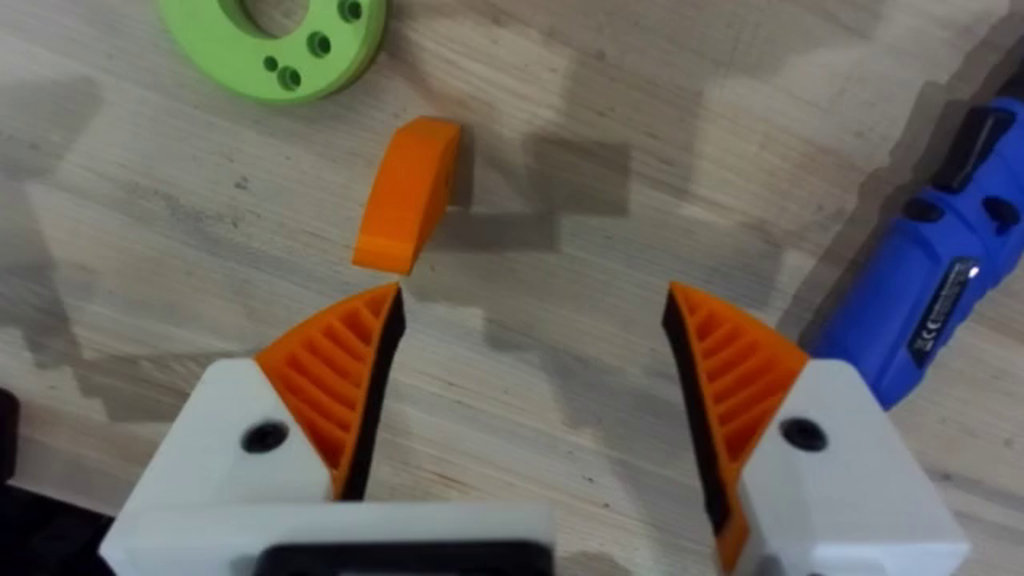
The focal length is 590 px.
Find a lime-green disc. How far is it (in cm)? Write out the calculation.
Pixel: (285, 71)
Opposite edges: (186, 52), (375, 52)
Size in the image = 375 - 186 = 189 px
Physical size ~ 7.7 cm
Depth = focal length * physical size / size in the image = 590 * 7.7 / 189 = 24.0 cm
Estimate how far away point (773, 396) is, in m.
0.13
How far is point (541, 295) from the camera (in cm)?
29.7
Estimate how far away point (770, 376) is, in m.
0.14
